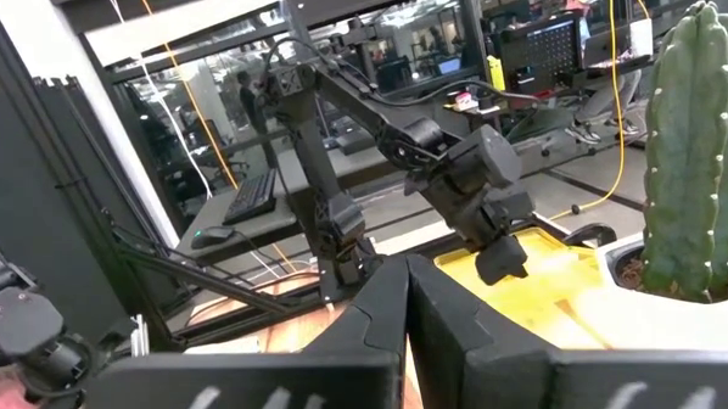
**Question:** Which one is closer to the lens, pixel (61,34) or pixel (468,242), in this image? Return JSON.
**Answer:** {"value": "pixel (468,242)"}

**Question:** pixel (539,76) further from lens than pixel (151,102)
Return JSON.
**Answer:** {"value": false}

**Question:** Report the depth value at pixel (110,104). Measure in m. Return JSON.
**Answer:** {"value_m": 3.21}

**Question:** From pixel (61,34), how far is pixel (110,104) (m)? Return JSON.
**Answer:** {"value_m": 0.56}

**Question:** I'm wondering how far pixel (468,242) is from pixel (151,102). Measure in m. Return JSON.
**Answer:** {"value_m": 3.62}

